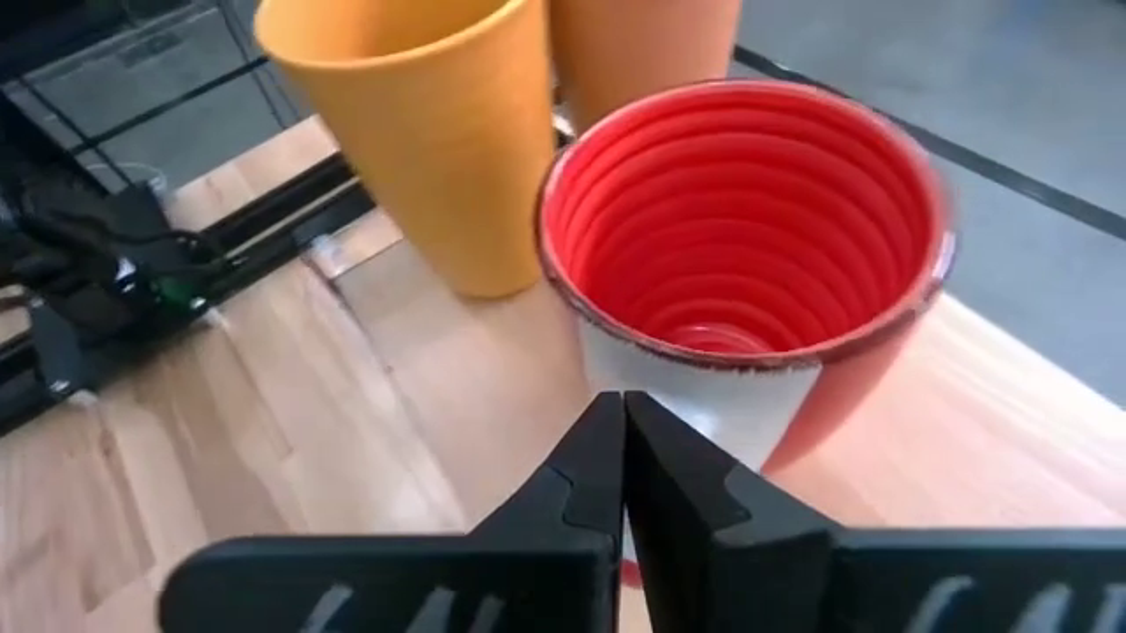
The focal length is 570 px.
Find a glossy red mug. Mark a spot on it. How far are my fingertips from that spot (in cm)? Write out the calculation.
Where the fingertips would meet: pixel (628, 415), depth ≈ 10.9 cm
Glossy red mug: pixel (745, 238), depth ≈ 16.4 cm
Ahead = object depth − fingertip depth = 16.4 − 10.9 = 5.5 cm
Right of the fingertips ≈ 3.9 cm
Down from the fingertips ≈ -4.1 cm
Distance = √(ahead² + right² + down²) = √(5.5² + 3.9² + (-4.1)²) = 7.9 cm
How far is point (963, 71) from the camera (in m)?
1.845
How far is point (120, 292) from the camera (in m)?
0.432
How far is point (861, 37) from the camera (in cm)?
202.2
